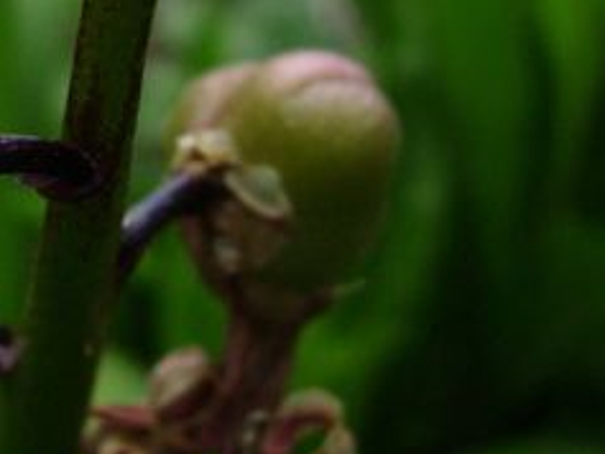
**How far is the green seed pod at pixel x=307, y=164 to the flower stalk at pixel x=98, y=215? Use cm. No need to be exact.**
Just about 2 centimeters.

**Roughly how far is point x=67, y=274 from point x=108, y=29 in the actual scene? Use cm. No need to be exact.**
Around 2 centimeters.

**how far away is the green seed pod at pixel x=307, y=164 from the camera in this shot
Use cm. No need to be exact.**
Approximately 19 centimeters.

